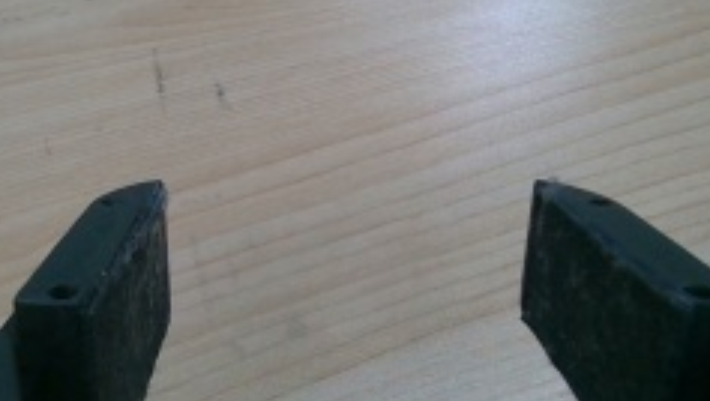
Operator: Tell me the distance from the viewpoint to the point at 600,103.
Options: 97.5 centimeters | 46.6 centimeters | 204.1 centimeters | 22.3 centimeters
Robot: 22.3 centimeters
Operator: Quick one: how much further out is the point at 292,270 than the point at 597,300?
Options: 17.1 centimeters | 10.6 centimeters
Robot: 10.6 centimeters
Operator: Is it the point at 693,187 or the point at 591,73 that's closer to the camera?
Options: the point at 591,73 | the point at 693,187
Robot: the point at 693,187
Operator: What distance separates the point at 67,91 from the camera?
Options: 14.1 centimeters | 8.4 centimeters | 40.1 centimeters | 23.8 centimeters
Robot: 23.8 centimeters
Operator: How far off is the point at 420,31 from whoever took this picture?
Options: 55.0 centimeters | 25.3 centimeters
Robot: 25.3 centimeters
